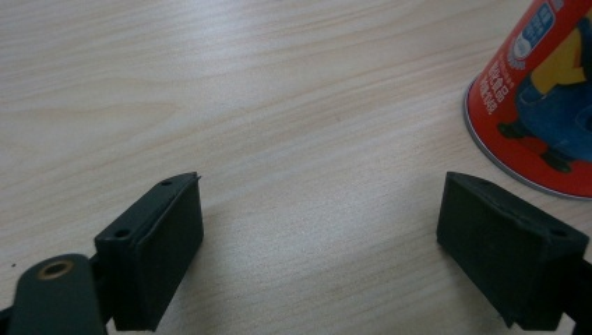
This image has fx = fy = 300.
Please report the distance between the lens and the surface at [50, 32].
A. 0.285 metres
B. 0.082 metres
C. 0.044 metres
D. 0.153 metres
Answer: D
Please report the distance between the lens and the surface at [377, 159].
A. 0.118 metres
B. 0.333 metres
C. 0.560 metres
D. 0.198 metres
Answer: A
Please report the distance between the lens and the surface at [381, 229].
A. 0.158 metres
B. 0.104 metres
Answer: B
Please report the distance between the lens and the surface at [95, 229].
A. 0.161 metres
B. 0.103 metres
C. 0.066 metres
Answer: B
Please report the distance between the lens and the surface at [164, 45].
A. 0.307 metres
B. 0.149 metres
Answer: B
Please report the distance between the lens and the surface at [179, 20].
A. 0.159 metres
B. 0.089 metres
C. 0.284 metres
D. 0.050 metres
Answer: A
